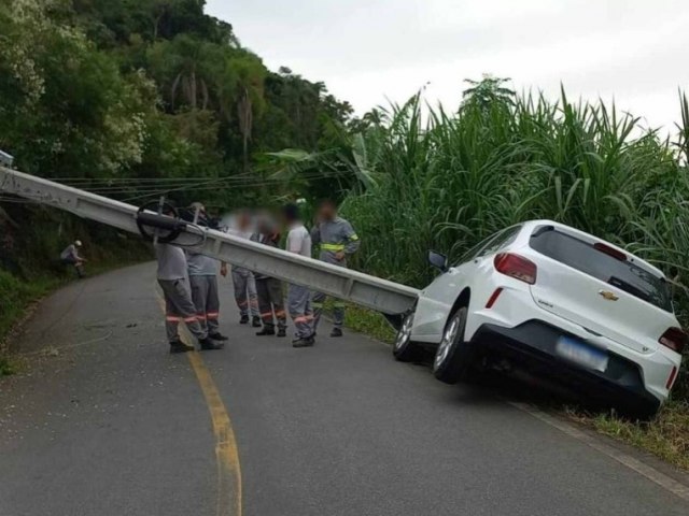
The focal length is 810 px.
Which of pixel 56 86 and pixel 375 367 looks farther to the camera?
pixel 56 86

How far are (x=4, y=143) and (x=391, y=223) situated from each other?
783 cm

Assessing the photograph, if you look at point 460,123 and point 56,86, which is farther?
point 56,86

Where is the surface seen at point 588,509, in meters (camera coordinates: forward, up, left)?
(4.52, -1.40, -1.36)

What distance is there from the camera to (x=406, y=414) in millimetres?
6633

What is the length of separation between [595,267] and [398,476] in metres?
2.65

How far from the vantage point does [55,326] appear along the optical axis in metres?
14.0

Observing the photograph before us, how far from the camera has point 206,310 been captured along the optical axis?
10789mm

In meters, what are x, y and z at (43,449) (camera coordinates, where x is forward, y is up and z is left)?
(5.87, -1.39, 2.18)

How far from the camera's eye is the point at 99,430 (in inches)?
250

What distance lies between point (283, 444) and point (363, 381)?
237cm

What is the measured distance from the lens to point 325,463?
5328mm

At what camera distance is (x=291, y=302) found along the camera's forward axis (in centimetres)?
1060

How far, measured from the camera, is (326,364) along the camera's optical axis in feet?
29.7

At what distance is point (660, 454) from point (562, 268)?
62.2 inches

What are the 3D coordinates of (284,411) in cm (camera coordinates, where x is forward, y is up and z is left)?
(681, -129, 50)

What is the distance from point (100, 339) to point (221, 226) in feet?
8.01

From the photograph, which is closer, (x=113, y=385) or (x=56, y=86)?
(x=113, y=385)

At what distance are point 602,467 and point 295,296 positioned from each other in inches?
231

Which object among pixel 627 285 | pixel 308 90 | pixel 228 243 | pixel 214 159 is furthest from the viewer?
pixel 308 90

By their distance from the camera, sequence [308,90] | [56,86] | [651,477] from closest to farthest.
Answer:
[651,477]
[56,86]
[308,90]

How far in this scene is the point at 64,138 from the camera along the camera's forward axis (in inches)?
853

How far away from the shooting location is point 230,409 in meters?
6.95
